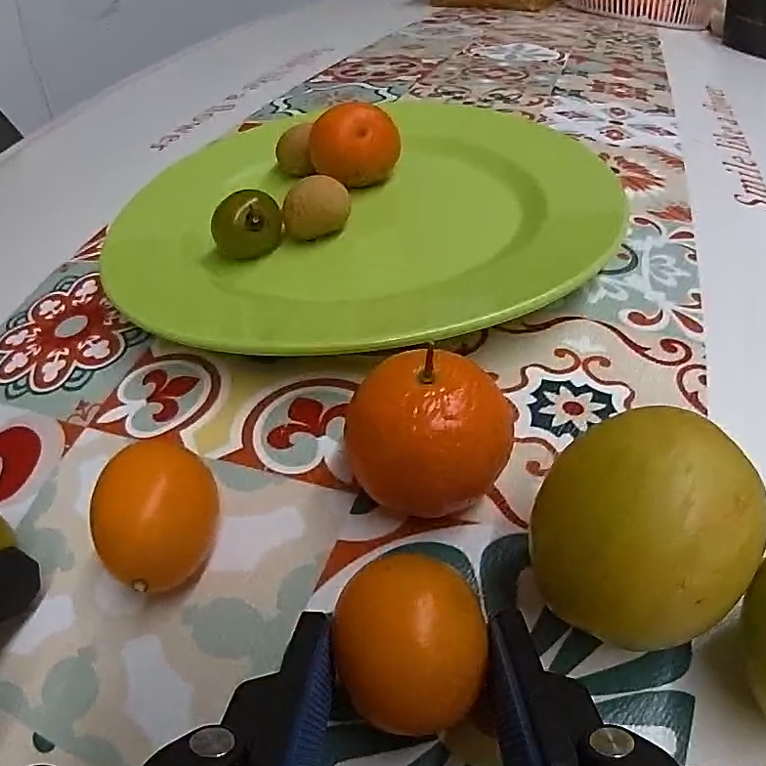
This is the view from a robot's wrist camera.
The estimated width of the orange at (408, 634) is 3 cm.
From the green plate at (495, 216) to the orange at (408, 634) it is 19 cm.
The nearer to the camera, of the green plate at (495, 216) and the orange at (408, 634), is the orange.
